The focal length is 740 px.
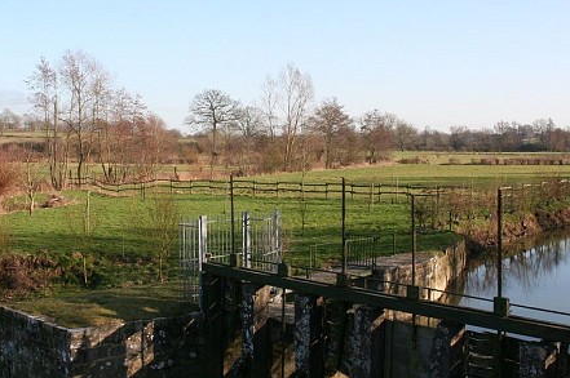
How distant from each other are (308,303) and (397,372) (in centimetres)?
175

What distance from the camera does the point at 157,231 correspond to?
22.1m

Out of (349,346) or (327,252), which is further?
(327,252)

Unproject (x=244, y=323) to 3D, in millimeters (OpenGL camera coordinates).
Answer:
(-705, -2347, -12923)

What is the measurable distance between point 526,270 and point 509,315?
19.8 metres

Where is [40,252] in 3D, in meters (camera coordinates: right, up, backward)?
(-8.16, -2.12, -24.28)

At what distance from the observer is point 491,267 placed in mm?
28670

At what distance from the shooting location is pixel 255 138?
75.0 metres

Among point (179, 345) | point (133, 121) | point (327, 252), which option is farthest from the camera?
point (133, 121)

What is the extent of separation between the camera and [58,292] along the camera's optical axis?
2248 cm

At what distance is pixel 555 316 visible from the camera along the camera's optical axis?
2112cm

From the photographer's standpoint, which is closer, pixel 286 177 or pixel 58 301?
pixel 58 301

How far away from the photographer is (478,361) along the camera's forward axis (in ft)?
33.2

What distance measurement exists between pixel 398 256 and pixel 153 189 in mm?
23962

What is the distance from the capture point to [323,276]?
16.8 meters

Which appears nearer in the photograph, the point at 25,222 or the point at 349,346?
the point at 349,346

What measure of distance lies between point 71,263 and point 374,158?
5968 cm

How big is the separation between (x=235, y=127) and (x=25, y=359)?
6447 cm

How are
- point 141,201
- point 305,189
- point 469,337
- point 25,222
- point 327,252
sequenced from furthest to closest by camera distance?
point 305,189
point 141,201
point 25,222
point 327,252
point 469,337

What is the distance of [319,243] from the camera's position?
1026 inches

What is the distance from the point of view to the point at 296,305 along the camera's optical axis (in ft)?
39.4

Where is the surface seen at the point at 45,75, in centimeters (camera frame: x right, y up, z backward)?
(-1624, 773, -4946)

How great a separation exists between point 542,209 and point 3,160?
26359 millimetres
